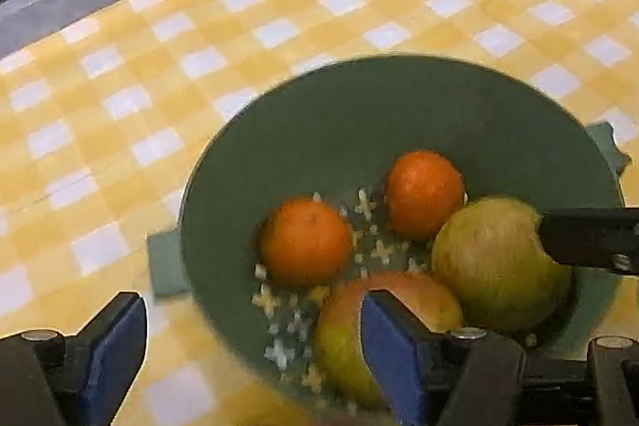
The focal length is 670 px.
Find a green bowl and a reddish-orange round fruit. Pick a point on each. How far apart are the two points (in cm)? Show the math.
Green bowl: at (331, 128), depth ≈ 36.2 cm
Reddish-orange round fruit: at (426, 185), depth ≈ 33.5 cm
Offset in the image plane ≈ 5.5 cm
Depth offset = 36.2 - 33.5 = 2.7 cm
Distance = √(offset in the image plane² + depth offset²) = √(5.5² + 2.7²) = 6.1 cm
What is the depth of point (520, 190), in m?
0.34
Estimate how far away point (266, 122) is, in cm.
34.0
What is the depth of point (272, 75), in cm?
47.5
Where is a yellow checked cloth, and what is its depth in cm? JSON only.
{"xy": [7, 205], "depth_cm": 42.3}
